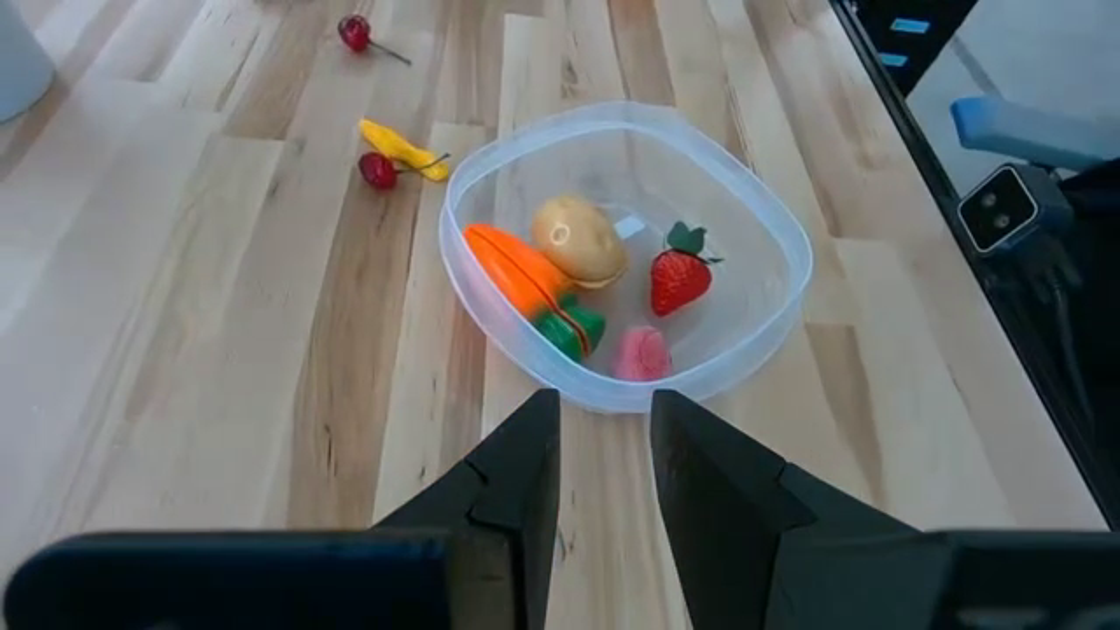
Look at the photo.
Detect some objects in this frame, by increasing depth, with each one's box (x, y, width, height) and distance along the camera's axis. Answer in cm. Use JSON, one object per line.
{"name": "orange toy carrot", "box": [464, 224, 108, 98], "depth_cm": 27.0}
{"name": "pink toy", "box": [614, 326, 58, 56], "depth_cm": 27.0}
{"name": "brown toy egg", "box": [532, 196, 96, 93], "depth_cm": 28.4}
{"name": "red toy strawberry", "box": [651, 222, 70, 95], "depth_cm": 29.1}
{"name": "red toy cherry", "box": [359, 152, 38, 39], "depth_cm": 33.4}
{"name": "yellow toy banana", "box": [359, 119, 91, 63], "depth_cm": 34.9}
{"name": "clear plastic container", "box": [439, 102, 373, 311], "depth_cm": 38.3}
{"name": "red toy cherry", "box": [338, 14, 73, 51], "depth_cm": 40.3}

